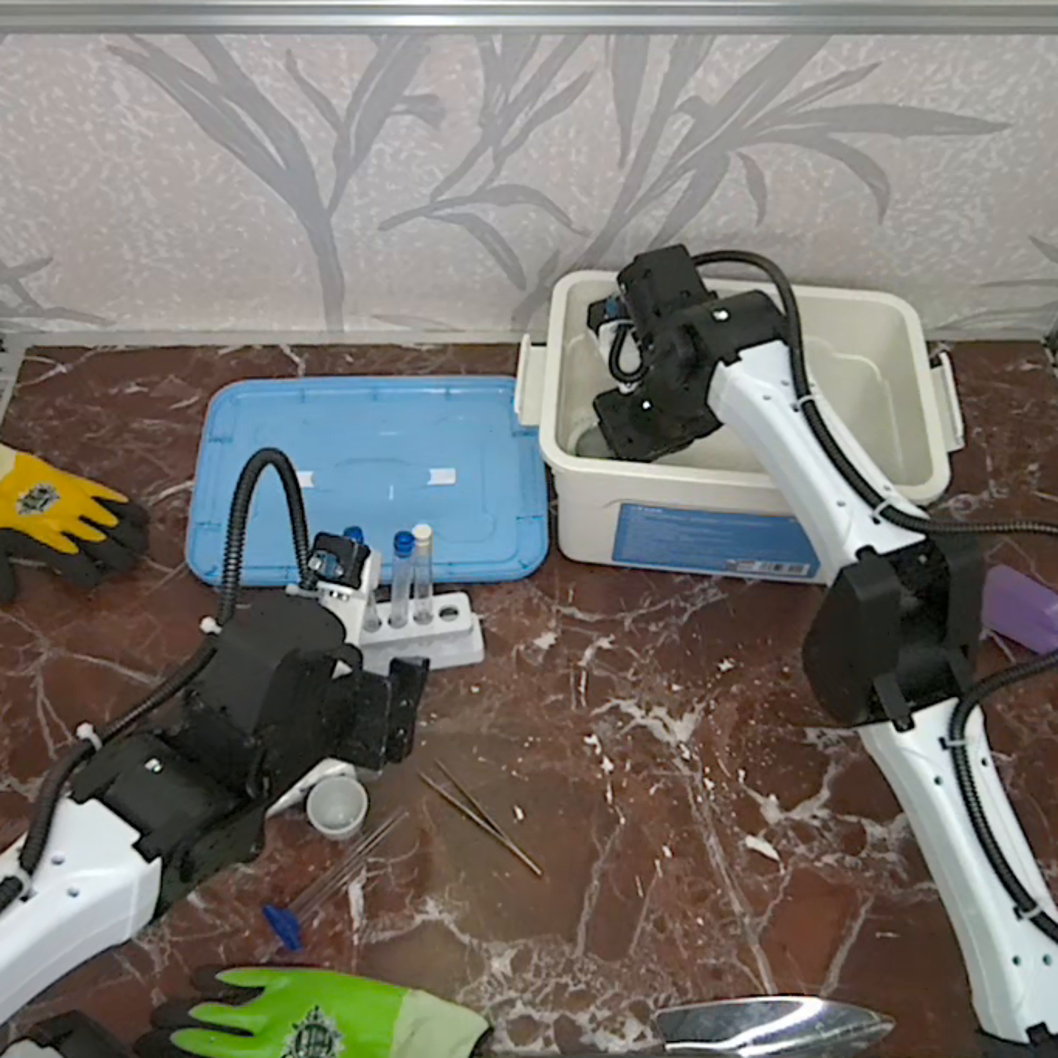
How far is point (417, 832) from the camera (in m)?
0.90
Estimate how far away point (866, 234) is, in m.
1.20
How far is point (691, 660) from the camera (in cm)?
100.4
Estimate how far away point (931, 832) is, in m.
0.71
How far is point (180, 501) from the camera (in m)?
1.11
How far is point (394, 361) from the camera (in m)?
1.24
